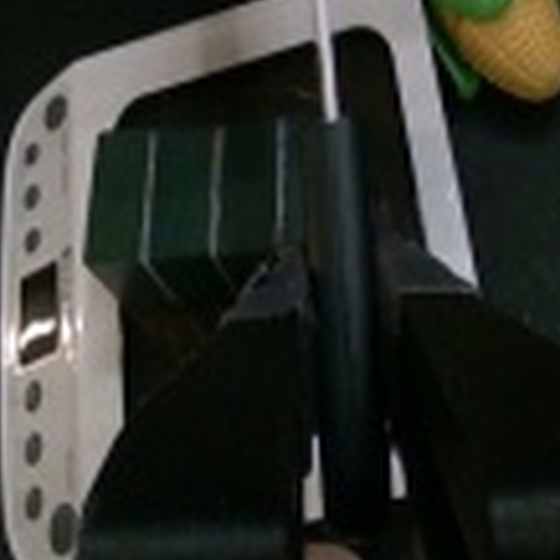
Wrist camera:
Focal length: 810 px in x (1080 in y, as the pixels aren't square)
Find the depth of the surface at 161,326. 324 mm
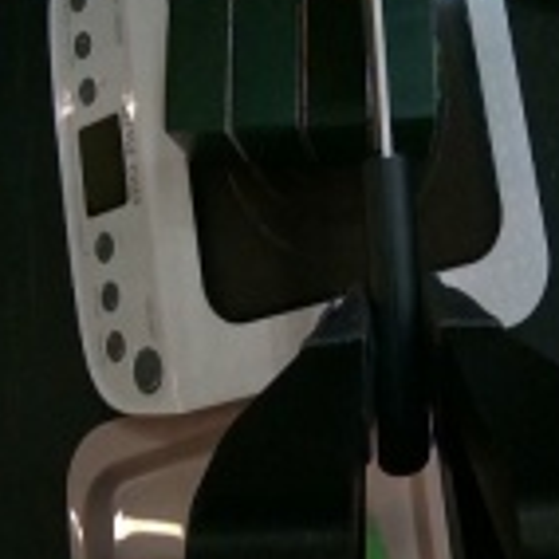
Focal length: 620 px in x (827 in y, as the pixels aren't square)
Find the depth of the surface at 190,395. 254 mm
